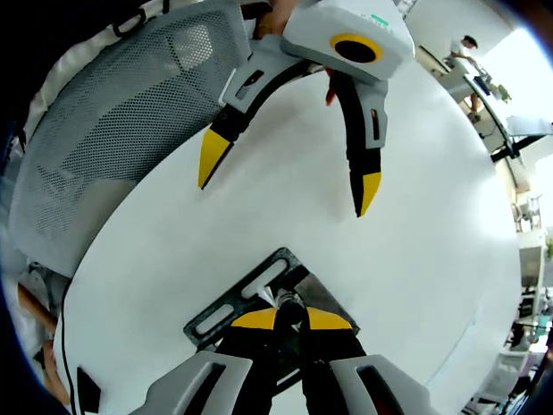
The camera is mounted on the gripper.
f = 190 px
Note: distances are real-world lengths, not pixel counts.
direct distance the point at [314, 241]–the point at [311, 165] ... 90 millimeters
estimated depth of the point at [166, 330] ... 164 millimeters
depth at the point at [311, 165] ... 219 millimeters
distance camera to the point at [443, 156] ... 254 millimeters
